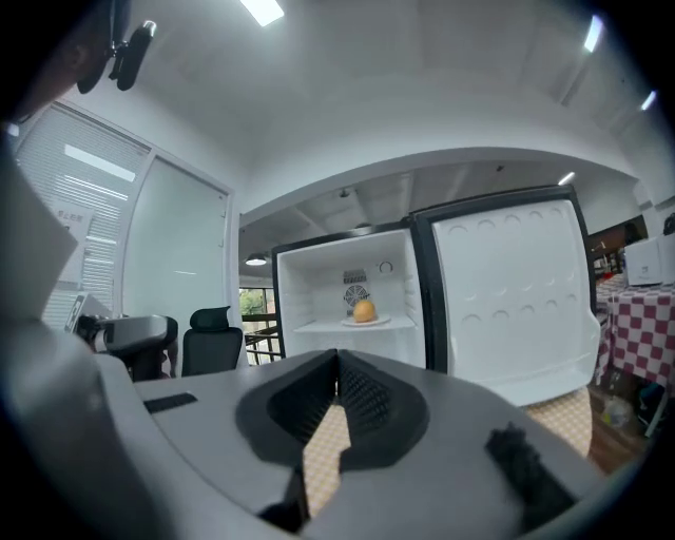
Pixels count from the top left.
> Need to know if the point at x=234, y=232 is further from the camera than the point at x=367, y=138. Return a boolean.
true
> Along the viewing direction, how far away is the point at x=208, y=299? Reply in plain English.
Somewhere near 1.17 m.
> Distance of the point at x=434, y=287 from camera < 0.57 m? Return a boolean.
true
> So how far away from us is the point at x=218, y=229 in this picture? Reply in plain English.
Looks like 1.39 m.
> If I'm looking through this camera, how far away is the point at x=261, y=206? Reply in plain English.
The camera is 1.58 m from the point at x=261, y=206.
